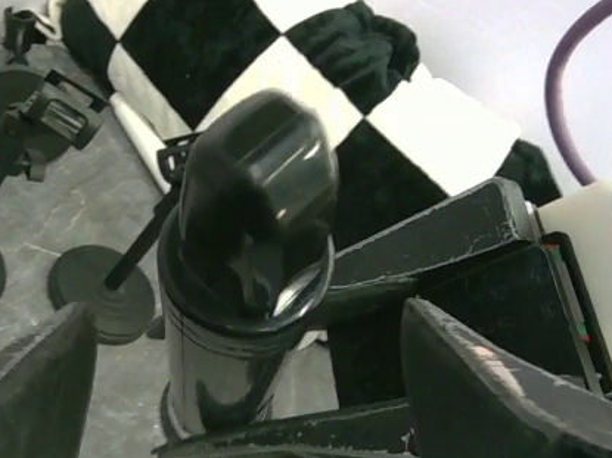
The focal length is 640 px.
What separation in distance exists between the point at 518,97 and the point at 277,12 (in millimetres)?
306

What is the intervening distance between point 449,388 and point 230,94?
648mm

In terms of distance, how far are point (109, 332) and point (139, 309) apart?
0.046m

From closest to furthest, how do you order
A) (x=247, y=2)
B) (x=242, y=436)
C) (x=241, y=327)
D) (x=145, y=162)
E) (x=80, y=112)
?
1. (x=241, y=327)
2. (x=242, y=436)
3. (x=80, y=112)
4. (x=247, y=2)
5. (x=145, y=162)

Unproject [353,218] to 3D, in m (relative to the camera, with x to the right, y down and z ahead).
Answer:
(0.050, -0.011, 0.708)

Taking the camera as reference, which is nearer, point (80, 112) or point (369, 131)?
point (80, 112)

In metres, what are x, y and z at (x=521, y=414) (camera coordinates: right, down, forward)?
(0.028, 0.024, 0.085)

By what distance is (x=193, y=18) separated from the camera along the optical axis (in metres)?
0.735

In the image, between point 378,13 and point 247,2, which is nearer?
point 247,2

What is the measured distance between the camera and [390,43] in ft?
2.409

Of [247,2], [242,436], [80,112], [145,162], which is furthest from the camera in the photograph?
[145,162]

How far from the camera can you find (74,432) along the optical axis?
0.125 metres

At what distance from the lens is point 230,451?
18.9cm

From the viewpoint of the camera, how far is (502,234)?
0.190m

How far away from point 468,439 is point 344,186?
605 millimetres

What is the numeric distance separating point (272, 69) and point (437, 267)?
553mm

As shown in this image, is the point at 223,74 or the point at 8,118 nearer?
the point at 8,118

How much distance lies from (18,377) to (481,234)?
0.139m

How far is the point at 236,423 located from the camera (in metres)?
0.188

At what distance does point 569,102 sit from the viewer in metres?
0.762

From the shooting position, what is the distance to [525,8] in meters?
0.762

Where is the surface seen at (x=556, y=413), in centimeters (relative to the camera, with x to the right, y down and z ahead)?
(3.2, 2.4, 8.4)

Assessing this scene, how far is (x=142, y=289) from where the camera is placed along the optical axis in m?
0.641
